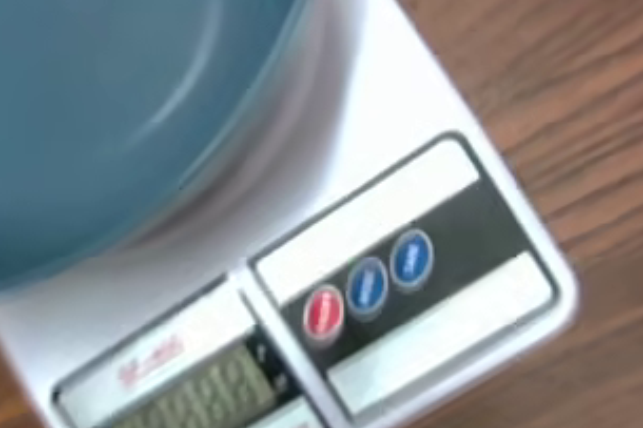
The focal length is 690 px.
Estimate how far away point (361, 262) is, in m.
0.189
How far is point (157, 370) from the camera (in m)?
0.201
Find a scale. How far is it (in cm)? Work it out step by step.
Pixel: (353, 277)
Opposite edges: (35, 403), (471, 112)
Apparent size = √((471 - 35)² + (403 - 112)²) = 524 px
Physical size ≈ 15.1 cm
Distance from the camera = focal length × physical size / apparent size = 690 × 15.1 / 524 = 19.9 cm
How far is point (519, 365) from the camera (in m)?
0.200
